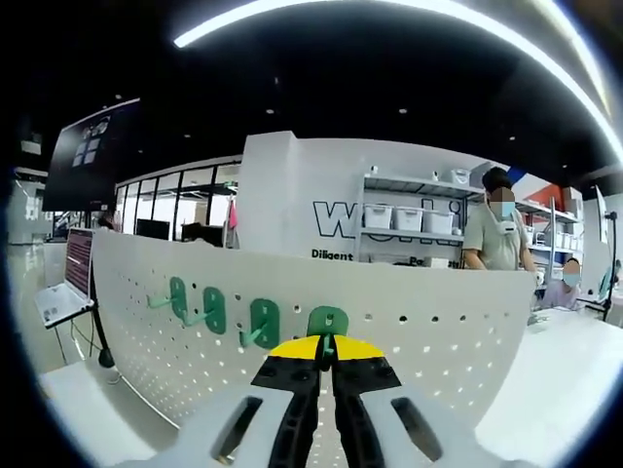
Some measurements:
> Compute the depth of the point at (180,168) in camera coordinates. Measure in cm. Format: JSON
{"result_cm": 369.6}
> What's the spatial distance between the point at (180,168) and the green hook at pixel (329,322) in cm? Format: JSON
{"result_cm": 513.2}
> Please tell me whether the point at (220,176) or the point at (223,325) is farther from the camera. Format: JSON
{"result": "point at (220,176)"}
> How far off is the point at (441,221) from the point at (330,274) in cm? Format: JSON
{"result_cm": 222.9}
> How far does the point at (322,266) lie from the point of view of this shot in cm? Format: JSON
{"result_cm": 14.1}
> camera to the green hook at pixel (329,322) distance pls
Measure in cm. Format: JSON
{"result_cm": 13.6}
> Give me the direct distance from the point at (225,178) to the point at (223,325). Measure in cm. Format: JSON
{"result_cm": 399.1}
